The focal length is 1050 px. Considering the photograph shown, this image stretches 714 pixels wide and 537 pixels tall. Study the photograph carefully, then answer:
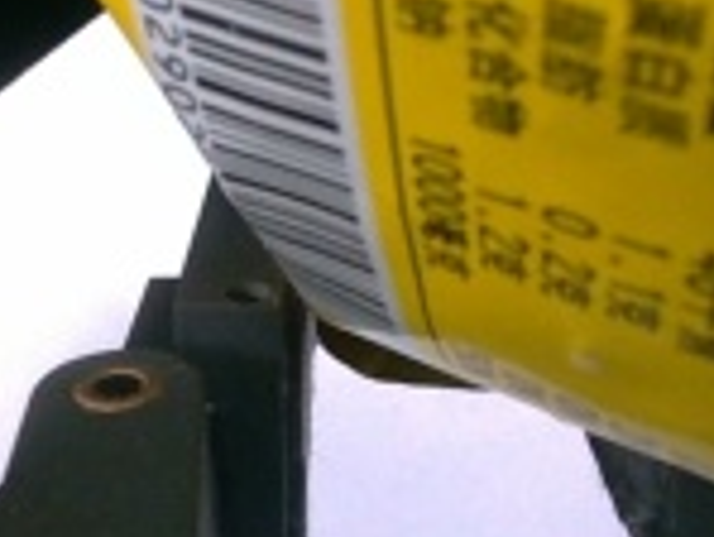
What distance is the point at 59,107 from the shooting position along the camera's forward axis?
38.4 cm

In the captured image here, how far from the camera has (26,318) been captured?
0.324 meters

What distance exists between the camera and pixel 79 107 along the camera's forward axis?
37.9 cm

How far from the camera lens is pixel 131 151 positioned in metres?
0.349

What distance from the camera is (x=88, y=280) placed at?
12.68 inches

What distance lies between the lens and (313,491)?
0.803 ft

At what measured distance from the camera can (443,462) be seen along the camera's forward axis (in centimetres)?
23.4

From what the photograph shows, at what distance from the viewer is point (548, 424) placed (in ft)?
0.748

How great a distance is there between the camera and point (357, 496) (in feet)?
0.784
